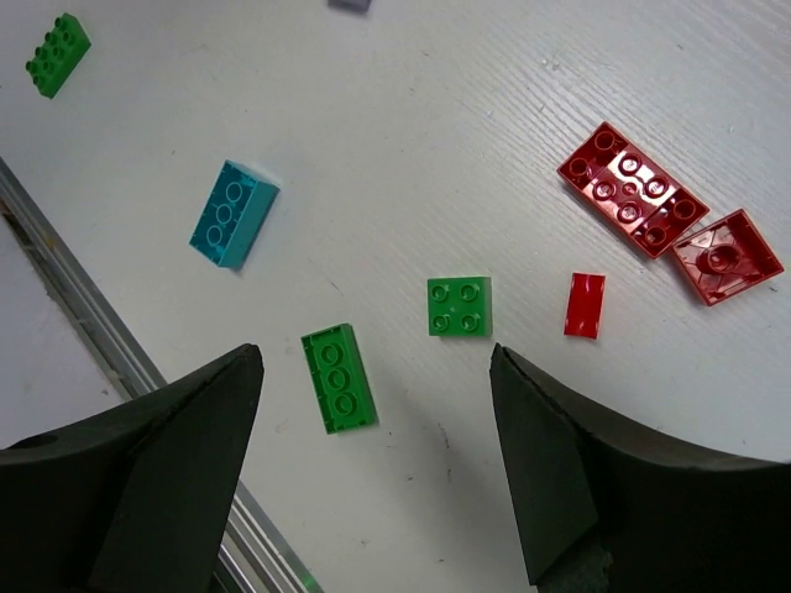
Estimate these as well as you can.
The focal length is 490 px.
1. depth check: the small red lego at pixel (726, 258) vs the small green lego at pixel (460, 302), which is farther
The small green lego is more distant.
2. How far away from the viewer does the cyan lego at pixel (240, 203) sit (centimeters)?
The depth is 31.5 cm.
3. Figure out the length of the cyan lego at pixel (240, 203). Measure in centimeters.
close to 6.6 cm
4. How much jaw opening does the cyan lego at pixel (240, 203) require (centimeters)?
I'd say 3.9 cm.
